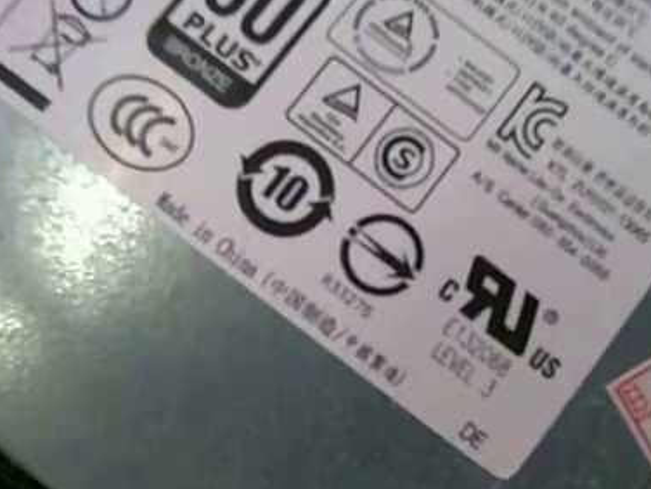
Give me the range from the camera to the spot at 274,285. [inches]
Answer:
The camera is 1.9 in from the spot at 274,285.
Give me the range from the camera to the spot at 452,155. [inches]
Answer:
The camera is 2.0 in from the spot at 452,155.
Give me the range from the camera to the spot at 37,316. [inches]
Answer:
The camera is 1.9 in from the spot at 37,316.
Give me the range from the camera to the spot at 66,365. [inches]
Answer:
The camera is 1.9 in from the spot at 66,365.
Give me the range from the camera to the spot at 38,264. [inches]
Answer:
The camera is 1.9 in from the spot at 38,264.
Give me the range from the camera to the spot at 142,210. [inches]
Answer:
The camera is 1.9 in from the spot at 142,210.
